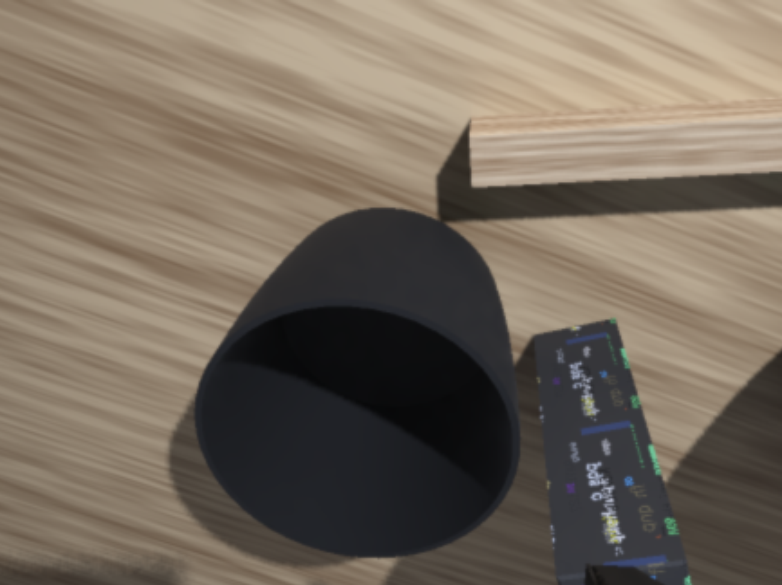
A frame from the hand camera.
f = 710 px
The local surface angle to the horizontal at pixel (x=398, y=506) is 88°.
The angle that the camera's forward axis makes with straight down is 29°.
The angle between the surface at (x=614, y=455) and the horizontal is 90°.
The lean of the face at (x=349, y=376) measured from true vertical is 90°.
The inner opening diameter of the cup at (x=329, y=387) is 4 in.
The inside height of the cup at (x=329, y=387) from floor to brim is 3 in.
